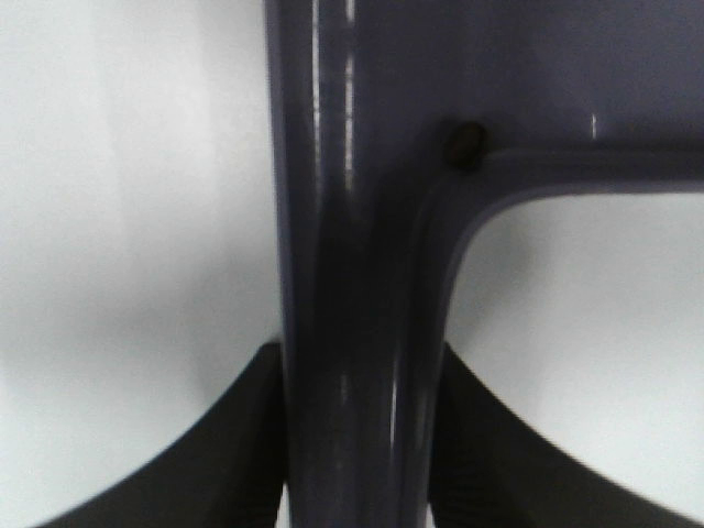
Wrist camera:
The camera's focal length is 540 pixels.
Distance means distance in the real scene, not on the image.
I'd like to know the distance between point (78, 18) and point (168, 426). Around 9.1 centimetres.
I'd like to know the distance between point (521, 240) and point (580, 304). Around 2.2 centimetres.
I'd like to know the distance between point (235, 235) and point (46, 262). Around 3.9 centimetres.
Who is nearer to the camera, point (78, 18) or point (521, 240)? Point (78, 18) is the nearer one.
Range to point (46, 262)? About 11.4 centimetres from the camera.
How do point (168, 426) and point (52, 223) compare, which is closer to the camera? Closer: point (52, 223)
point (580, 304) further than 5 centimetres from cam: Yes
